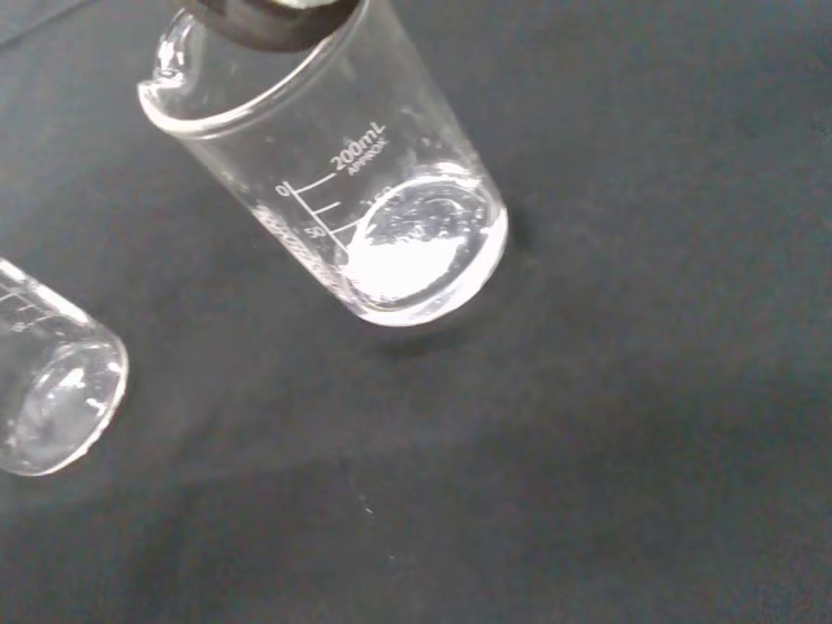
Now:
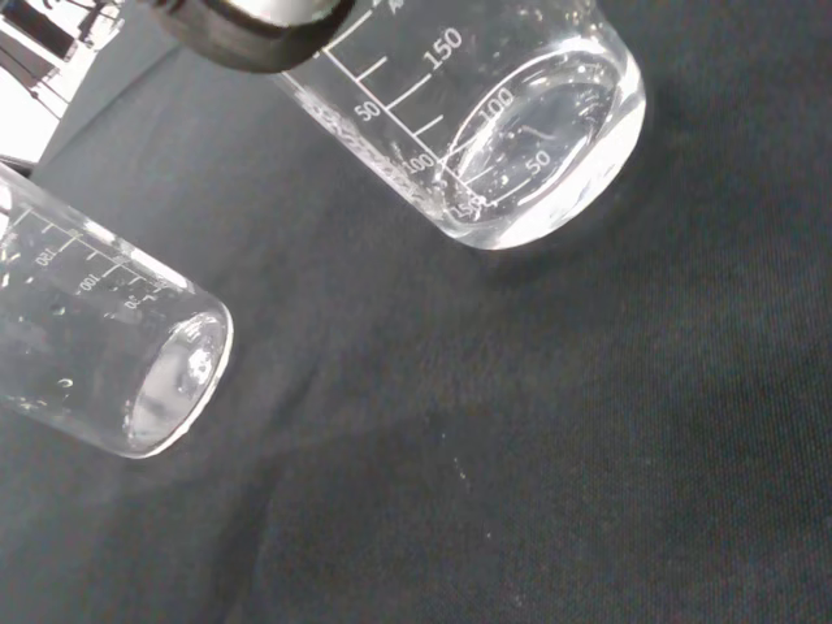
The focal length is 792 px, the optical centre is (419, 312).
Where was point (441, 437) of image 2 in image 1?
[348, 478]
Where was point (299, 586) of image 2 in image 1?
[225, 596]
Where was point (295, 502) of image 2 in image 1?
[213, 525]
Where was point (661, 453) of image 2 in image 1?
[519, 501]
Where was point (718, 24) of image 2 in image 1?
[559, 172]
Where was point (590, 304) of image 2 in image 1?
[467, 383]
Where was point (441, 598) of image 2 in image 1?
[355, 605]
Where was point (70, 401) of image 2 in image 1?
out of view
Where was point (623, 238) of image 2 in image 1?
[490, 334]
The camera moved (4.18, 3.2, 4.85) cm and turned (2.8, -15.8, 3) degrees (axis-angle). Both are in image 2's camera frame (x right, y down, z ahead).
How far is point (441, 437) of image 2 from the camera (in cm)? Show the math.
Same point in image 1: (348, 478)
Lens distortion: small
Without the rotation = (348, 478) rotated by (-2.8, 15.8, -3) degrees = (579, 520)
Shift in x = 579 - 441 = 138 px
Pixels from centre = 579 - 419 = 160 px
Depth = (focal length * move right - pixels from centre * move ahead) / shift = (792 * 4.18 - 160 * 4.85) / 138 = (3310.56 - 776) / 138 = 2534.56 / 138 = 18.4 cm
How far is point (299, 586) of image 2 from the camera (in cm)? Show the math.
Same point in image 1: (225, 596)
Lens distortion: small
Without the rotation = (225, 596) rotated by (-2.8, 15.8, -3) degrees = (462, 637)
Shift in x = 462 - 299 = 163 px
Pixels from centre = 462 - 419 = 43 px
Depth = (focal length * move right - pixels from centre * move ahead) / shift = (792 * 4.18 - 43 * 4.85) / 163 = (3310.56 - 208.55) / 163 = 3102.01 / 163 = 19.0 cm
